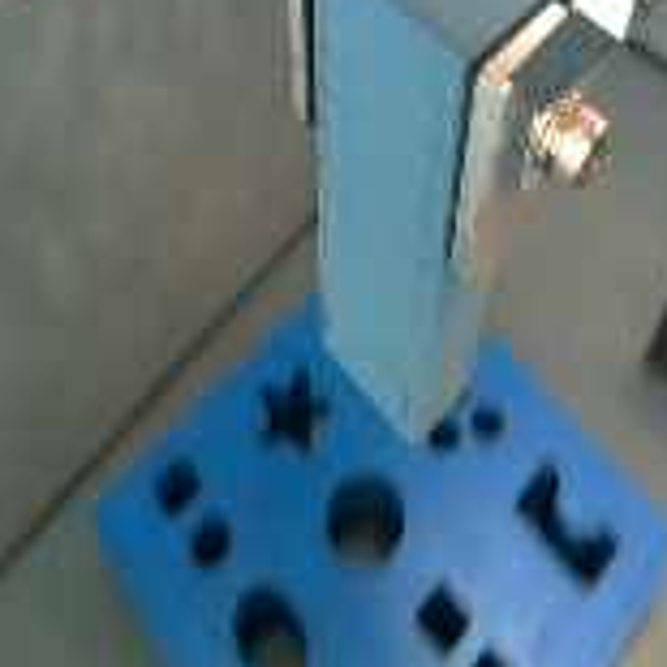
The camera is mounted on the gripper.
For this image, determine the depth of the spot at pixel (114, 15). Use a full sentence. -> From the look of it, the spot at pixel (114, 15) is 17.3 inches from the camera.
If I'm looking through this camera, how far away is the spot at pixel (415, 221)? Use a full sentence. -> The range from the camera to the spot at pixel (415, 221) is 5.4 inches.
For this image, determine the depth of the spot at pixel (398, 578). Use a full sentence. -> The distance from the camera to the spot at pixel (398, 578) is 13.7 inches.
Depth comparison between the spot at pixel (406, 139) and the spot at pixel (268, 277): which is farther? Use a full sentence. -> As for the spot at pixel (406, 139) and the spot at pixel (268, 277), the farther away is the spot at pixel (268, 277).
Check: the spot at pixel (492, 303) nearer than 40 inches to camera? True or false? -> True.
